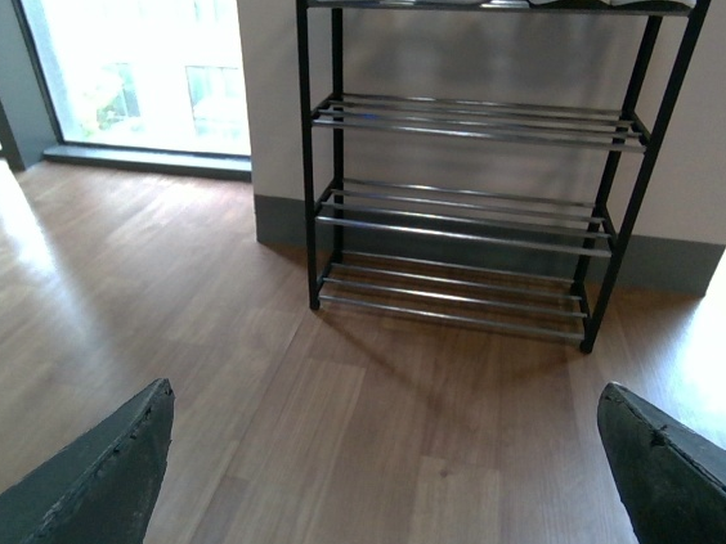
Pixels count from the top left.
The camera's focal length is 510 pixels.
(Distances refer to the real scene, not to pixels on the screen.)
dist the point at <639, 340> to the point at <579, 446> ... 29.6 centimeters
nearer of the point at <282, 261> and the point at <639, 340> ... The point at <639, 340>
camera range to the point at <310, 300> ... 97.9 centimeters
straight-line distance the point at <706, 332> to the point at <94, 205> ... 142.1 centimeters
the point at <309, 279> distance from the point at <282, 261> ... 16.6 centimeters
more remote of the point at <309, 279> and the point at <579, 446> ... The point at <309, 279>
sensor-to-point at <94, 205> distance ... 133.6 centimeters
